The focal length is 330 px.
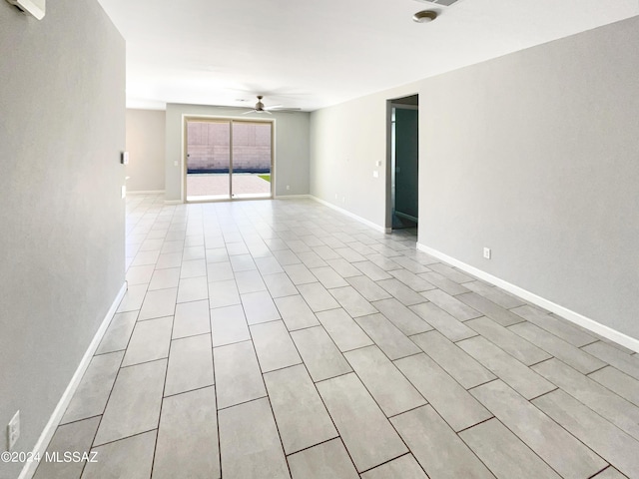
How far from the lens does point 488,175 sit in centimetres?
366

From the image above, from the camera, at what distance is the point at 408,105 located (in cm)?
634

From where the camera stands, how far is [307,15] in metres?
2.72

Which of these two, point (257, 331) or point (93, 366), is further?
point (257, 331)

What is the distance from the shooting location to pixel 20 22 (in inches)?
51.3

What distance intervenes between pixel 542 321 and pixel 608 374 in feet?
2.38

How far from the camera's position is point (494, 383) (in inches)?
80.3

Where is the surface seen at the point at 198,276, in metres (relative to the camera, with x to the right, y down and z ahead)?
(-1.40, 0.43, 3.80)

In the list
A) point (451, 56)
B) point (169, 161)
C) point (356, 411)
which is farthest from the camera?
point (169, 161)

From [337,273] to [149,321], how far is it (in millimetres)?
2048

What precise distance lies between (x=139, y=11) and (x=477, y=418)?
376 centimetres

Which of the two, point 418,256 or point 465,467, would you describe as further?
point 418,256

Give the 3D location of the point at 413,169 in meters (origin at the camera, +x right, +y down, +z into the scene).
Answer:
(2.06, -1.54, 7.20)

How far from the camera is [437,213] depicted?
4.57 meters

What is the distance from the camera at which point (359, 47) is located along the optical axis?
3484mm

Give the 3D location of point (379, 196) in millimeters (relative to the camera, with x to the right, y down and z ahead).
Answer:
(1116, -803, 6094)

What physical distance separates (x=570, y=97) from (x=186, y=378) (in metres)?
3.66

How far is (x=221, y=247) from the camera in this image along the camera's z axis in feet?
16.3

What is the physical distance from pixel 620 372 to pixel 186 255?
4541mm

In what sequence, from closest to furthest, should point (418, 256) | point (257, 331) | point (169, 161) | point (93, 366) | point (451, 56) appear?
point (93, 366), point (257, 331), point (451, 56), point (418, 256), point (169, 161)

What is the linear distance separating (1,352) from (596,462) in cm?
251

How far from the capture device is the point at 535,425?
1.71 m

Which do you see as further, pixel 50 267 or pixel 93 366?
pixel 93 366
